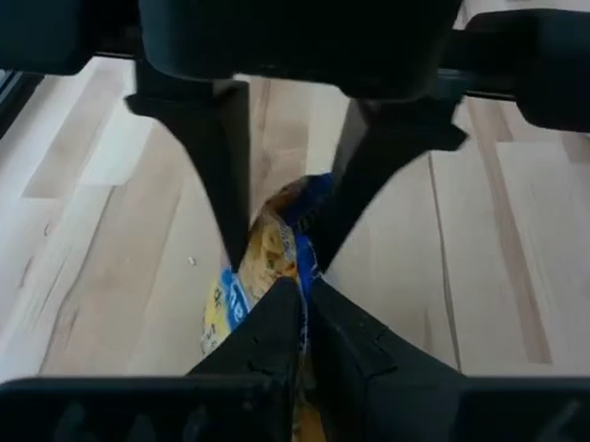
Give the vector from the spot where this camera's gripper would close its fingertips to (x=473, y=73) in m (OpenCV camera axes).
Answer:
(0.052, -0.065, 0.015)

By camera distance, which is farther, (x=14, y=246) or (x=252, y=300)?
(x=14, y=246)

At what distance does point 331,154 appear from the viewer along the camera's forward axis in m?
0.29

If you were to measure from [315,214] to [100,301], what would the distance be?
163 mm

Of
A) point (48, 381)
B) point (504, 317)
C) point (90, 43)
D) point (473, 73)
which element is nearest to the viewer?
point (48, 381)

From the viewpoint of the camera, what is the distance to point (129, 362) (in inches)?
8.42

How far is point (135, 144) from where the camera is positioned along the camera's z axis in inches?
12.39

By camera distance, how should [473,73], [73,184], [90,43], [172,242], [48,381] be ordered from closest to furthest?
[48,381]
[90,43]
[473,73]
[172,242]
[73,184]

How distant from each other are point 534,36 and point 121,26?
4.48 inches

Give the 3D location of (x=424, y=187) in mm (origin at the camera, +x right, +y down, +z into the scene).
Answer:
(85, -22, 271)

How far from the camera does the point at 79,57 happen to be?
0.10 metres

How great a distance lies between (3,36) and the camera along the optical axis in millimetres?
98

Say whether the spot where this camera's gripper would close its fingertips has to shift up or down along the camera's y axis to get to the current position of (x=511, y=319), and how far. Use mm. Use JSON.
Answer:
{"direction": "down", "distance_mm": 32}

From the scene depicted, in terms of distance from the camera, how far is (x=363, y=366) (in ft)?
0.20

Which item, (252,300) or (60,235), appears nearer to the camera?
(252,300)

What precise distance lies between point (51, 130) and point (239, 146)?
27.8cm

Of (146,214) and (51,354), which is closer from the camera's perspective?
(51,354)

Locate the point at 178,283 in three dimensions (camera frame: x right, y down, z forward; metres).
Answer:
(-0.072, 0.038, 0.241)

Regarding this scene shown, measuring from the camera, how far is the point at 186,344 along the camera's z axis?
0.22 metres

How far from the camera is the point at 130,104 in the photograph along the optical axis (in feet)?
0.37

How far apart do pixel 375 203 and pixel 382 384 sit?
0.22 metres

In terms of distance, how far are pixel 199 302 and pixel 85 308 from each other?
2.84 inches

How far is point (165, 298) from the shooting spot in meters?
0.23

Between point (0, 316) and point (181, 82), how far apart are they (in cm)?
21.9

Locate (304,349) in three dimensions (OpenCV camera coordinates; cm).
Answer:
(0.2, 3.1, 9.5)

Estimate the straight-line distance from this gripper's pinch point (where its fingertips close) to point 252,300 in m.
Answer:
0.03

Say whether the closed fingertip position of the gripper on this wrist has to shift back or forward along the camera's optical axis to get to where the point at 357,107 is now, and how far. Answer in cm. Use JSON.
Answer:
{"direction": "forward", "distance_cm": 3.1}
